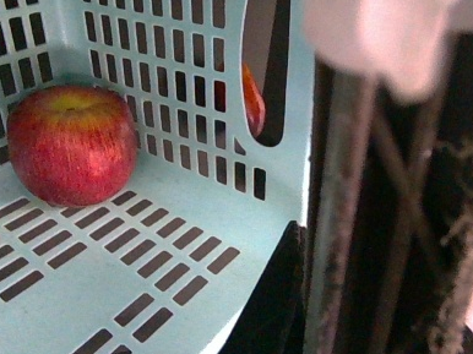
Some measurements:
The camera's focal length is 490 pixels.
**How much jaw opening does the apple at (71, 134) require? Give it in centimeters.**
7.4 cm

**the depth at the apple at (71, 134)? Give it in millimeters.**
289 mm

